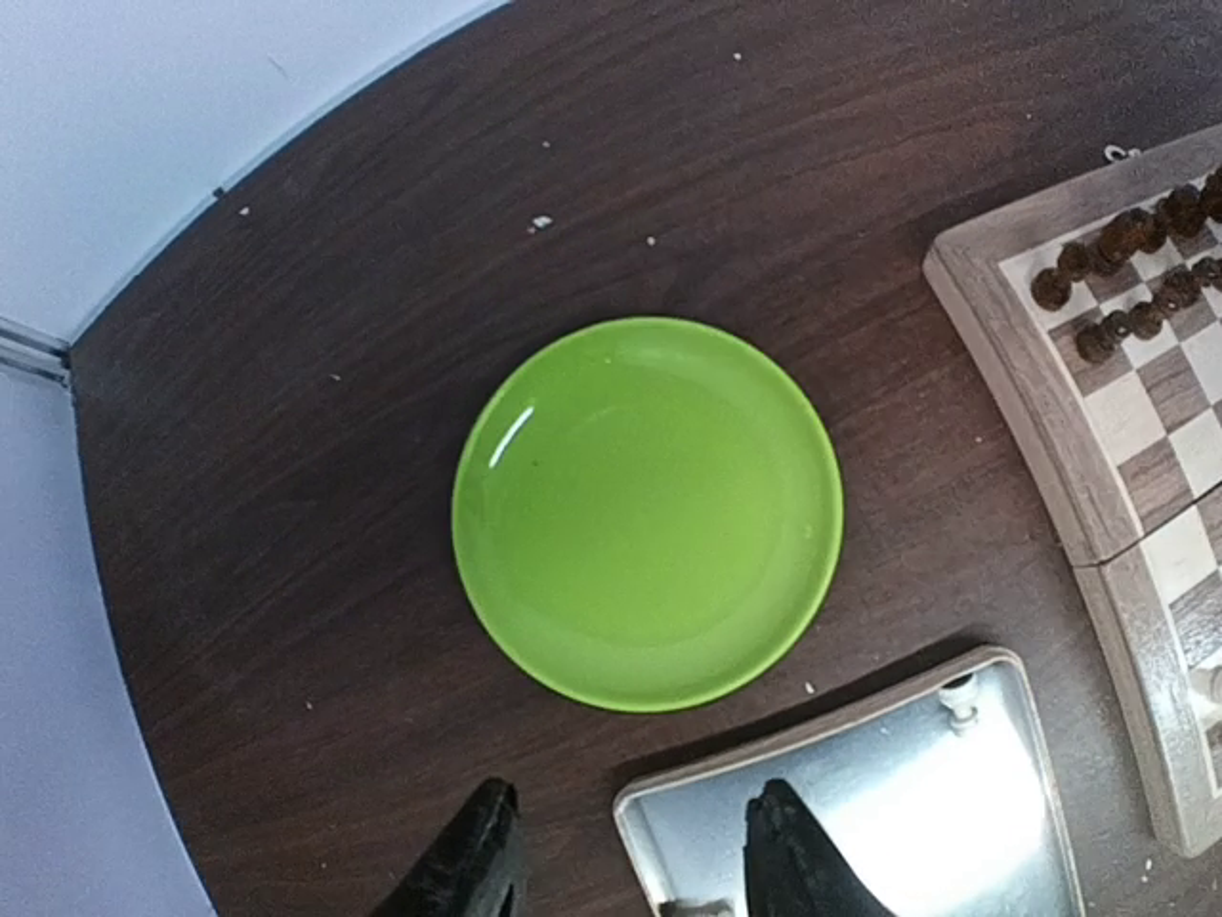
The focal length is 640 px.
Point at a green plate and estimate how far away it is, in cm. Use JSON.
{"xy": [652, 501], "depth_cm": 25.2}
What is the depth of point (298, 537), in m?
0.29
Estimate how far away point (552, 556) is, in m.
0.26
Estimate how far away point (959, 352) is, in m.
0.24
